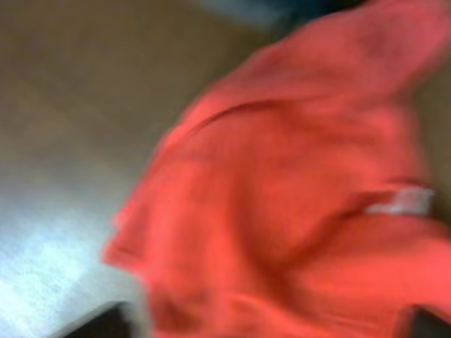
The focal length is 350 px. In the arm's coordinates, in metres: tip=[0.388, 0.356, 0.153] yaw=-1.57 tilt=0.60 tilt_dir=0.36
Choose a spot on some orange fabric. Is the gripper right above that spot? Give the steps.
Orange fabric: pixel (288, 276)
Where the gripper would land: (314, 277)
Gap right in the image ≈ -0.016 m
Gap up in the image ≈ -0.001 m
Image right, in the arm's axes = (cos(yaw), sin(yaw)) = (cos(-1.57), sin(-1.57)) = (0.001, -1.000)
Image up, in the arm's axes = (-sin(yaw), cos(yaw)) = (1.000, 0.001)
Move = gap right × image right + gap up × image up = -0.016 × (0.001, -1.000) + (-0.001) × (1.000, 0.001) = (-0.001, 0.016) m
Goal = tip + move = (0.388, 0.356) + (-0.001, 0.016) = (0.387, 0.372) m
Length of the move = √((-0.001)² + 0.016²) = 0.016 m
Lined up (within 0.02 m)? 0.016 < 0.02, so yes
